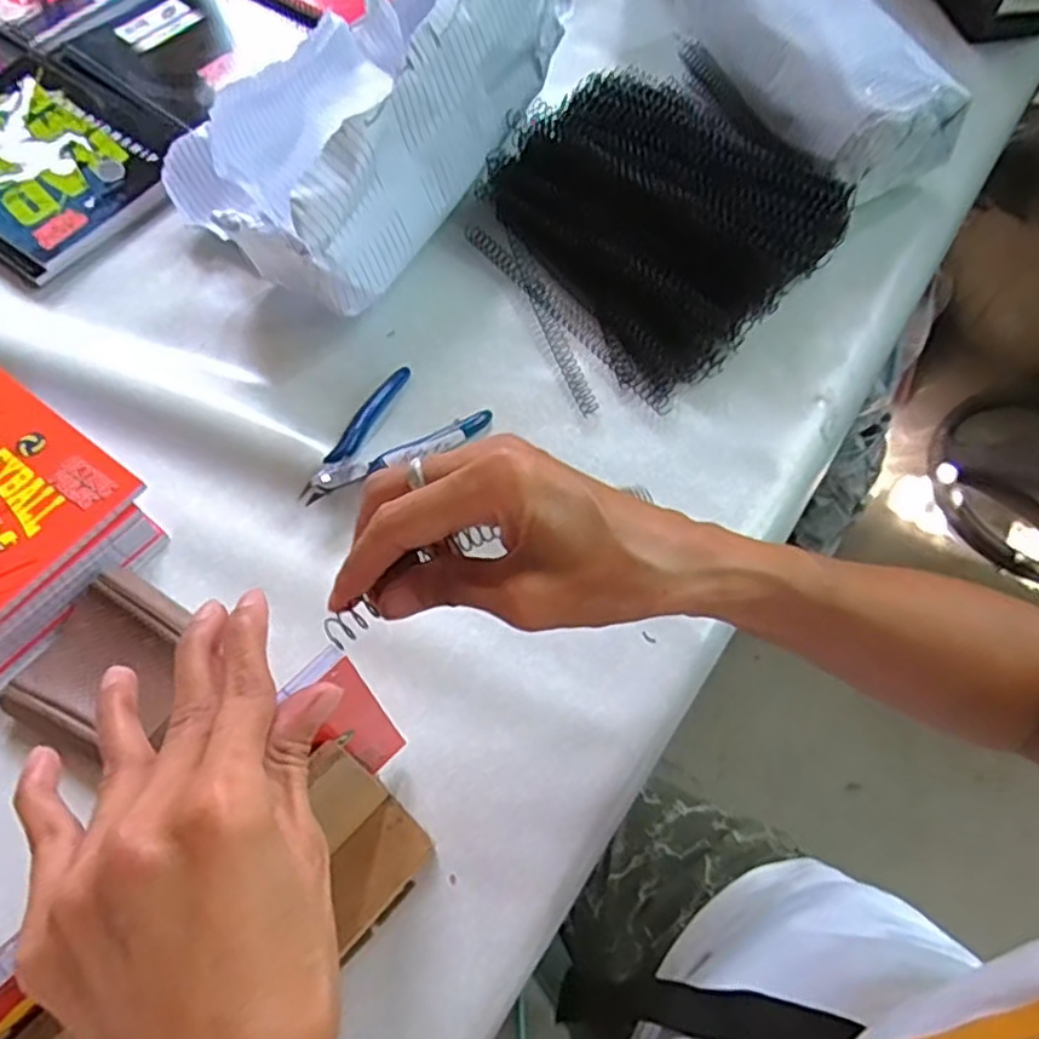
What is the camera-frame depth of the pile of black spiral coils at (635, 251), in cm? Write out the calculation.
Opposite edges: (818, 163), (578, 408)
Real size parallel to the image plane ~ 24.2 cm
Size in the image = sqrt((818 - 578)**2 + (408 - 163)**2) = 343 px
Focal length ~ 750 px
Depth = focal length * real size / size in the image = 750 * 24.2 / 343 = 52.9 cm
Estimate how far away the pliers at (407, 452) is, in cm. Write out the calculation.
Opposite edges: (302, 490), (493, 414)
Real size parallel to the image plane ~ 12.7 cm
Size in the image = sqrt((493 - 302)**2 + (490 - 414)**2) = 206 px
Depth = focal length * real size / size in the image = 750 * 12.7 / 206 = 46.2 cm
